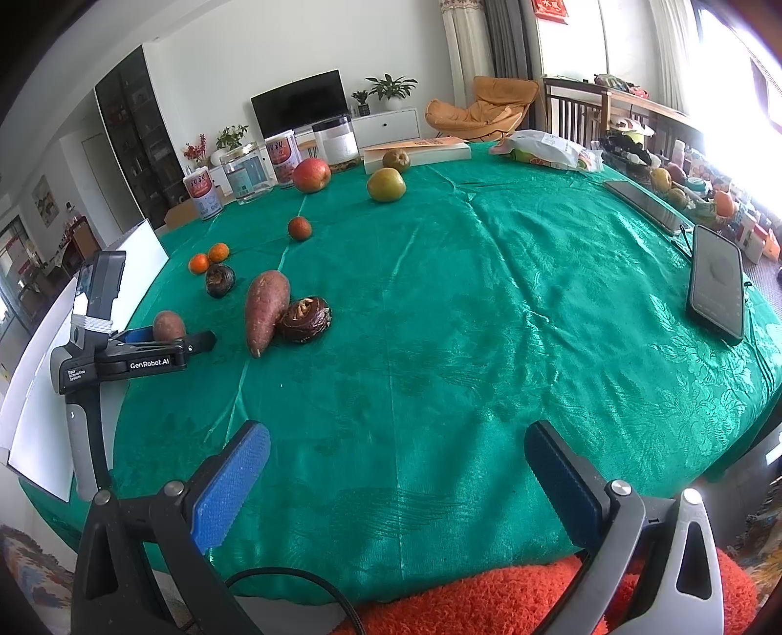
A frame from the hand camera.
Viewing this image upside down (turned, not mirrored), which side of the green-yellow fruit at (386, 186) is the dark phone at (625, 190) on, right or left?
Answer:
Left.
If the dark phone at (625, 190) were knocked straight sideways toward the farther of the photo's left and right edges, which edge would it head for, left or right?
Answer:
Left.
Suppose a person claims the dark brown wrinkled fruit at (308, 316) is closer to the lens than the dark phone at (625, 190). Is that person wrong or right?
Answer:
Right.
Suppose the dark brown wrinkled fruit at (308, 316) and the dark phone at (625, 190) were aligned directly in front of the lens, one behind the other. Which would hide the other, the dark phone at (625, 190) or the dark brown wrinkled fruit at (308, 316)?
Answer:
The dark brown wrinkled fruit.
